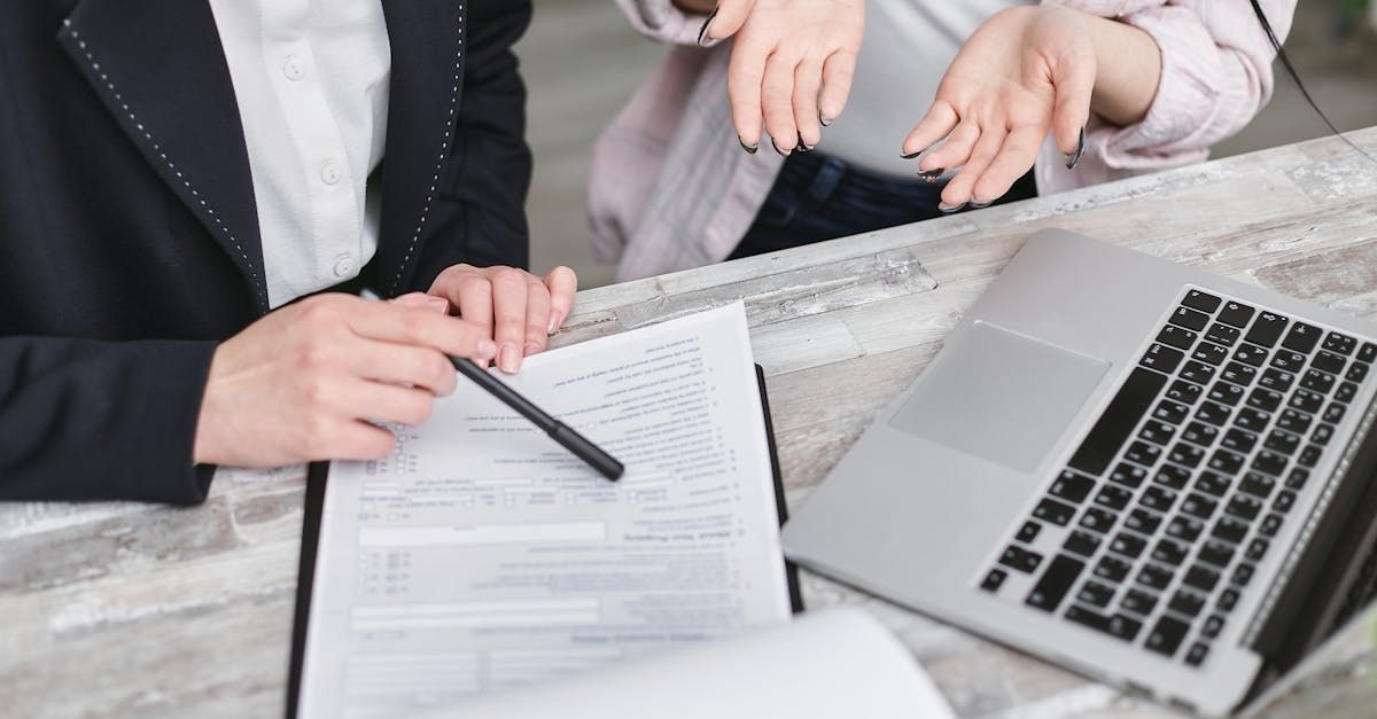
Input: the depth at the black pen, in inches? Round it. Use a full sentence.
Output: The range from the camera to the black pen is 31 in.
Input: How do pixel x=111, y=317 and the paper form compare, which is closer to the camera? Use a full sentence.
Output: In the comparison between pixel x=111, y=317 and the paper form, the closer to the camera is the paper form.
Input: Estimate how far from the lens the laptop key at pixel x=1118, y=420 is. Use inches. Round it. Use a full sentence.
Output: Seen from the camera, the laptop key at pixel x=1118, y=420 lies at a depth of 32 in.
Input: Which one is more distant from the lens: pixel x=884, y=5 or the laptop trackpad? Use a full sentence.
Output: Of pixel x=884, y=5 and the laptop trackpad, the one farther from the camera is pixel x=884, y=5.
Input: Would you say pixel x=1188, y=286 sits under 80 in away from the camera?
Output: yes
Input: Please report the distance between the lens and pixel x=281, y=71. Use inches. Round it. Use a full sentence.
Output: As far as I can tell, pixel x=281, y=71 is 38 in from the camera.
